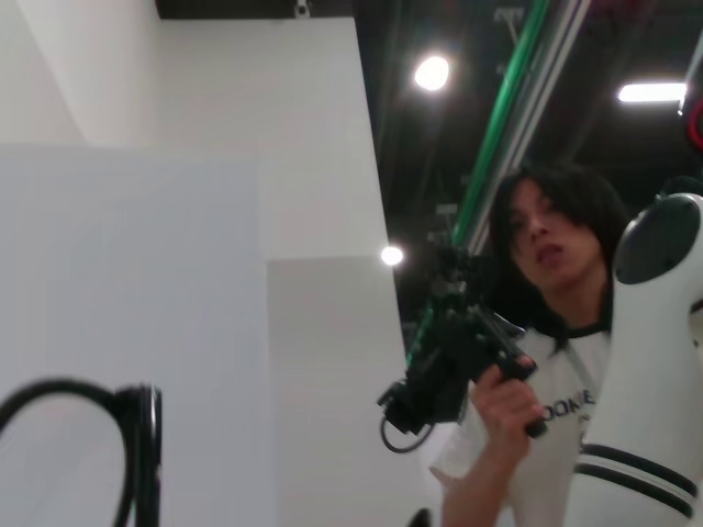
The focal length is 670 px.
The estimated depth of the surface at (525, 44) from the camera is 274.1 centimetres.
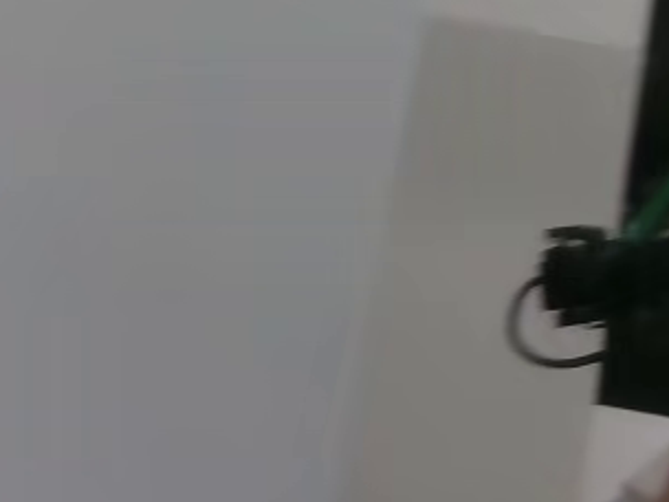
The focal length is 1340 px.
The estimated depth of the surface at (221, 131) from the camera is 87.6 centimetres.
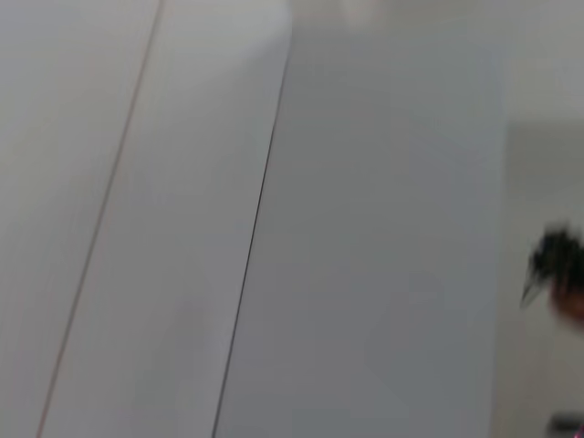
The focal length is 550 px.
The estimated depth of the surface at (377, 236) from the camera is 85.7 centimetres.
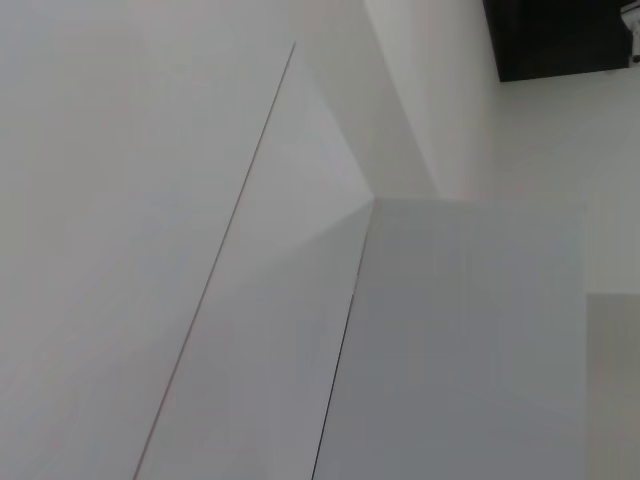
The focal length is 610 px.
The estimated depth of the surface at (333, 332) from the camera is 100.9 centimetres.
